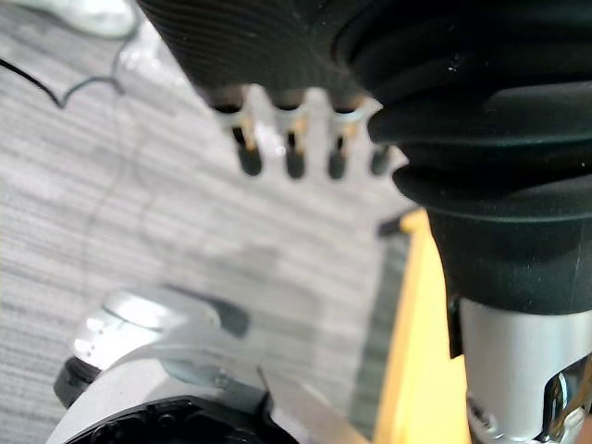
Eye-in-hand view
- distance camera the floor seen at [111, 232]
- 503 millimeters.
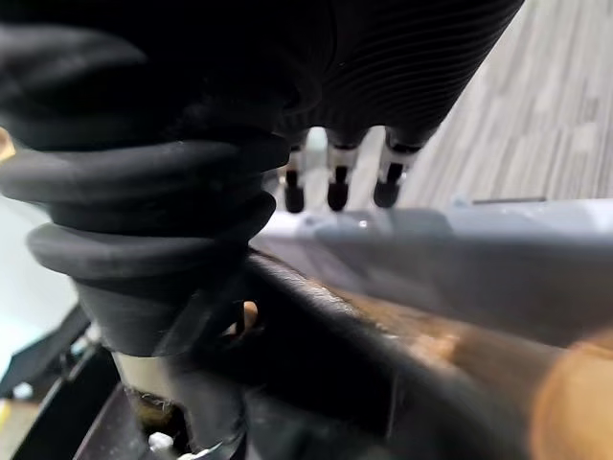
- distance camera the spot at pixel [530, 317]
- 136 millimeters.
